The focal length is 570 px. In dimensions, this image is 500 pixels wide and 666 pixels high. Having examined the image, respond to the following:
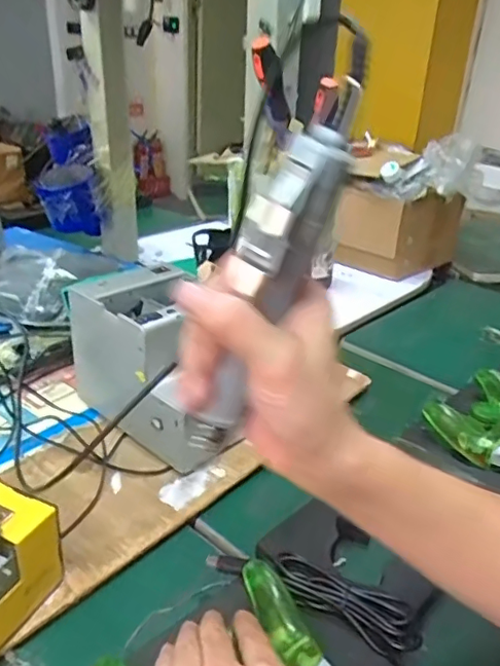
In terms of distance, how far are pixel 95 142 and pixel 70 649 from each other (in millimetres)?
848

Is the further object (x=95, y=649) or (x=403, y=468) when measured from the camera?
(x=95, y=649)

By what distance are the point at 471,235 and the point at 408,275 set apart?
32.3 centimetres

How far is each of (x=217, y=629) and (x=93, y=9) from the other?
0.903 meters

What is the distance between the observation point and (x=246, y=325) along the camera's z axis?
0.887 feet

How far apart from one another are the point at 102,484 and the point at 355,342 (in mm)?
463

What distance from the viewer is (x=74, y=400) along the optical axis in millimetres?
677

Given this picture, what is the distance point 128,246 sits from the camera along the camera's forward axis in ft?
3.677

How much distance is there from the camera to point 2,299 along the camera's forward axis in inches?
31.16

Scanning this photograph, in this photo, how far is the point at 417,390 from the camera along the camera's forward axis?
30.32 inches

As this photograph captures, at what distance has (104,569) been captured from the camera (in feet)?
1.517

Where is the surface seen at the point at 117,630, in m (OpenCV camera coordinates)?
(-0.100, 0.226, 0.428)

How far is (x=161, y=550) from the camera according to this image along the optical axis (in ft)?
1.616

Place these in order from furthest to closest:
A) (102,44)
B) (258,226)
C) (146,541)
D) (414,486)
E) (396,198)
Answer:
(396,198) → (102,44) → (146,541) → (414,486) → (258,226)

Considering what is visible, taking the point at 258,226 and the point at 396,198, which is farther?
the point at 396,198

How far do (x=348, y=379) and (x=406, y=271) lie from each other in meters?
0.462

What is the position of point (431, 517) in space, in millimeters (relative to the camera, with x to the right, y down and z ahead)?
(104, 105, 321)

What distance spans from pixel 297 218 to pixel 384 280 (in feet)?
2.823

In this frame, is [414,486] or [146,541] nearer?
[414,486]

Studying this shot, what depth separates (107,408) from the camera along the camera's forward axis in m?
0.677

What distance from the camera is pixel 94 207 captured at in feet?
3.405

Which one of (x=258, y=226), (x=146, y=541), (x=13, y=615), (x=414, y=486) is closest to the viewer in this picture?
(x=258, y=226)

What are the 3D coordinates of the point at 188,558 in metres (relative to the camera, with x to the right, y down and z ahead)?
(-0.053, 0.196, 0.491)
